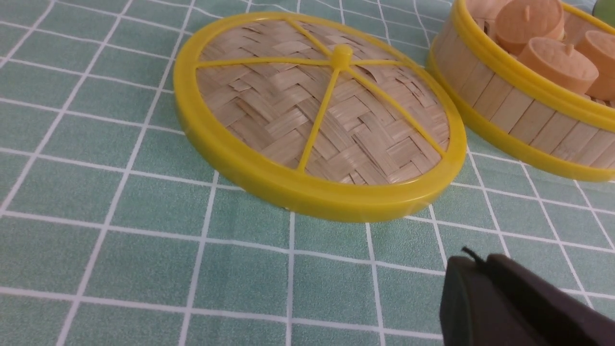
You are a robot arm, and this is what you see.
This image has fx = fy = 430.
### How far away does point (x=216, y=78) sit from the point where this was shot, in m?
Point (x=216, y=78) sits about 0.291 m away.

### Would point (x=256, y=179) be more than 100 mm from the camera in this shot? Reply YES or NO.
YES

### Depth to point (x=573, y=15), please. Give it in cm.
Around 45.7 cm.

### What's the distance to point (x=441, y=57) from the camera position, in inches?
The depth is 15.3 in.

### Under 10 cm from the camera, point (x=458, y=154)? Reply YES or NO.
NO

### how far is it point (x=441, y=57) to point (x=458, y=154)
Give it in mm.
Roughly 118 mm.

